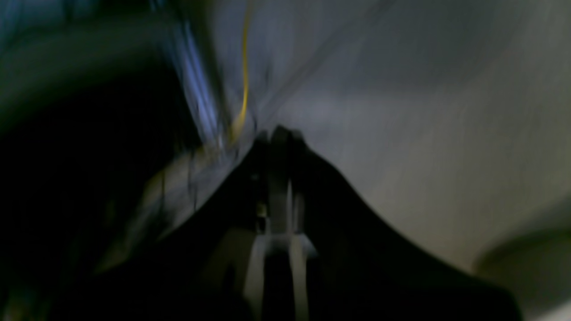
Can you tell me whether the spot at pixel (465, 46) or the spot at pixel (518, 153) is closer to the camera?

the spot at pixel (465, 46)

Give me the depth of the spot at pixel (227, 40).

19.6in

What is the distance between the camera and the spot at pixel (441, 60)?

20.3in

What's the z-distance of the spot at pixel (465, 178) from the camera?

27.4in

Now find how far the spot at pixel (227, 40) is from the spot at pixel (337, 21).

8.8in

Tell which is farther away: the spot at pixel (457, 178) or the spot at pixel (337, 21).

the spot at pixel (457, 178)

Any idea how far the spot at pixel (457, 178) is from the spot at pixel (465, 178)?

0.9in

